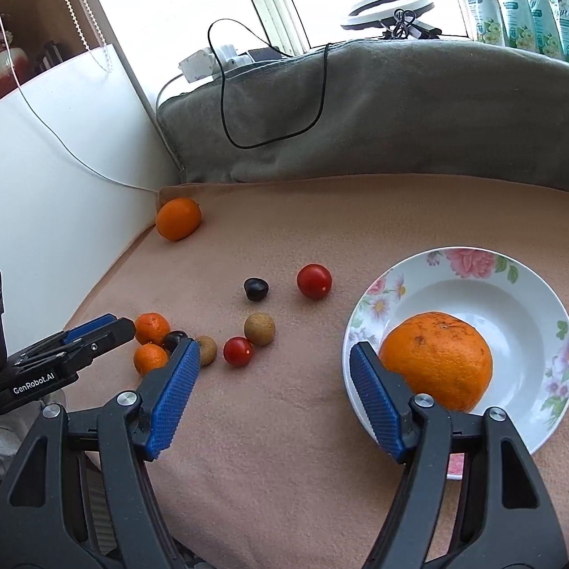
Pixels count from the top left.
How much is the width of the tomato at column 314, row 279 (metres)?
Answer: 0.033 m
Tell me the width of the brown round fruit at column 259, row 329 in the real world. (Unit: metres)
Answer: 0.026 m
